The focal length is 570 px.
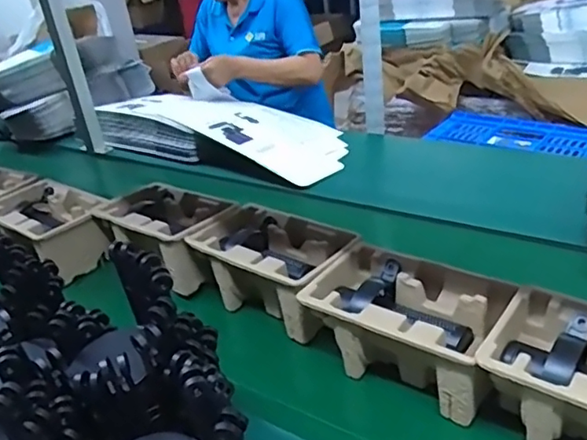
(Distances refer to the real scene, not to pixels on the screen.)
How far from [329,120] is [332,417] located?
1379 millimetres

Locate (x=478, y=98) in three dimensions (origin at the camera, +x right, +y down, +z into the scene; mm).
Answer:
(648, -426, 2019)

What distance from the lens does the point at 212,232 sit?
0.873 meters

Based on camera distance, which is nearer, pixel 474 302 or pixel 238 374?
pixel 474 302

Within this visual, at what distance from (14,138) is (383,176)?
45.57 inches

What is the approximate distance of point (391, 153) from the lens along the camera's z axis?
138.4 cm

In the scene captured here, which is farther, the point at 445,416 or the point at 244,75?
the point at 244,75

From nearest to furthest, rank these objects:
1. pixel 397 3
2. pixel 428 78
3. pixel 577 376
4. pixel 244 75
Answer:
pixel 577 376
pixel 244 75
pixel 428 78
pixel 397 3

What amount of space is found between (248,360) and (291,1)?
1171 millimetres

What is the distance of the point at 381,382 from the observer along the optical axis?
0.711 metres

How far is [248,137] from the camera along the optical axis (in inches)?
52.22

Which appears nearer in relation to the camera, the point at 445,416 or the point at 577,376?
the point at 577,376

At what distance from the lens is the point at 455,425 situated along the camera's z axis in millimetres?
631

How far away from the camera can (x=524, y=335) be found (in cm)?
64.3

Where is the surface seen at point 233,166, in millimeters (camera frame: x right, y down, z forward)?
(-139, -125, 1334)

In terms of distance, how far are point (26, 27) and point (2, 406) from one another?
2402 mm

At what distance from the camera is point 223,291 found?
2.758 ft

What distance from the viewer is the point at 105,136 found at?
1572 millimetres

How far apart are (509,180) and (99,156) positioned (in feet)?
3.437

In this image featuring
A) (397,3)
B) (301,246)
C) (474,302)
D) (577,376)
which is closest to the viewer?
(577,376)

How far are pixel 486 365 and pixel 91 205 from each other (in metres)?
0.722

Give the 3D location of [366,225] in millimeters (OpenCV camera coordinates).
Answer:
(153, 11, 1206)

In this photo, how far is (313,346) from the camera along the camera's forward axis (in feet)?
2.535
